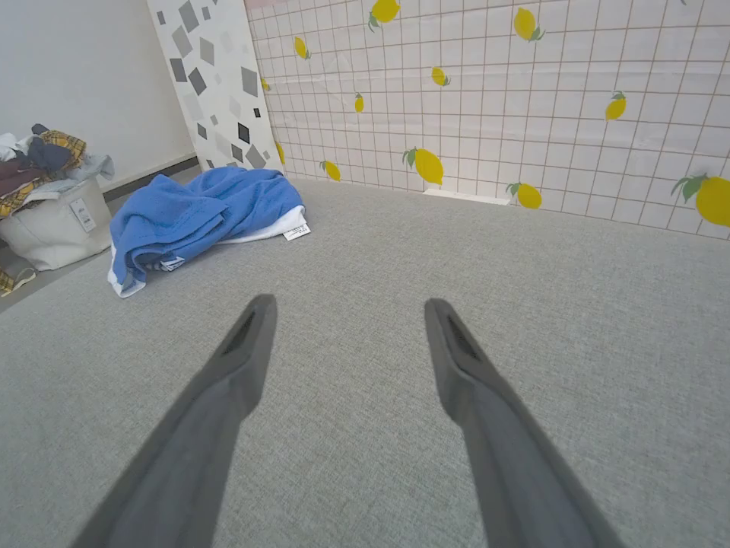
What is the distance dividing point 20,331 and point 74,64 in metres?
1.67

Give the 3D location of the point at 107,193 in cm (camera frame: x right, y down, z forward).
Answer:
(-120.9, -37.8, 167.3)

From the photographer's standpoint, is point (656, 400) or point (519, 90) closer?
point (656, 400)

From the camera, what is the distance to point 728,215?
68.6 centimetres

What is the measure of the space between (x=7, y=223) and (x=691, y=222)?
1788 mm

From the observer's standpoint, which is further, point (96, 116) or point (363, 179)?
point (96, 116)

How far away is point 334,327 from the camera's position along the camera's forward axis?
10.47 inches

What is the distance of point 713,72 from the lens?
1.981 ft

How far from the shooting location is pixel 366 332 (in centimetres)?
25.8

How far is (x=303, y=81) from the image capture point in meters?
1.05

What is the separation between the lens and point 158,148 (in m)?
1.81

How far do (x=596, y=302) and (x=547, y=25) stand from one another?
0.66 meters

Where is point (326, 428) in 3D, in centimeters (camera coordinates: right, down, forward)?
(-2.1, 8.5, 20.5)

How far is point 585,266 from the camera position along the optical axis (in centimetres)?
29.8

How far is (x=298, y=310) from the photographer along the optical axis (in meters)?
0.29

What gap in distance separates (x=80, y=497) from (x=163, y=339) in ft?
0.38

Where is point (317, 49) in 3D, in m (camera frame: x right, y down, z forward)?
(-0.123, -0.589, 0.971)

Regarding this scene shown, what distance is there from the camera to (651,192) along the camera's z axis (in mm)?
737

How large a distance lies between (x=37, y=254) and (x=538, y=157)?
154.7 centimetres

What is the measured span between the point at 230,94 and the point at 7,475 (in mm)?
1282

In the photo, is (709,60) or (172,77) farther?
(172,77)

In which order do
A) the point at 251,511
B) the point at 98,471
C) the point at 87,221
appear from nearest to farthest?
the point at 251,511 → the point at 98,471 → the point at 87,221

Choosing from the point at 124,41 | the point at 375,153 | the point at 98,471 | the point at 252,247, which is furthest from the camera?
the point at 124,41
